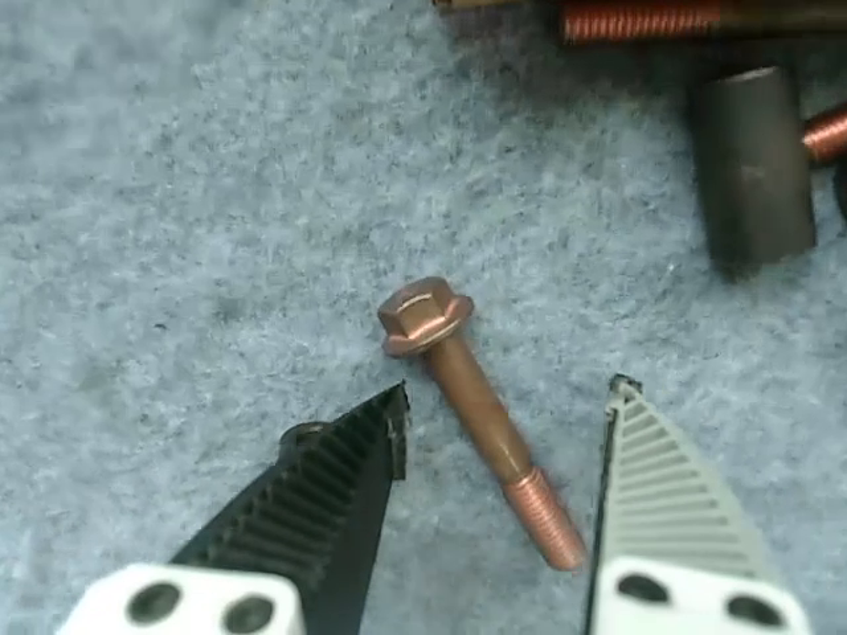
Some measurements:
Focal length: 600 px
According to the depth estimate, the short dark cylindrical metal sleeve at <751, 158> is 4.1 in from the camera.
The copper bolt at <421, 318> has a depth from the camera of 4.6 in.
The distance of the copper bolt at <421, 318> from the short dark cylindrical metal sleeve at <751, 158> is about 2.6 in.
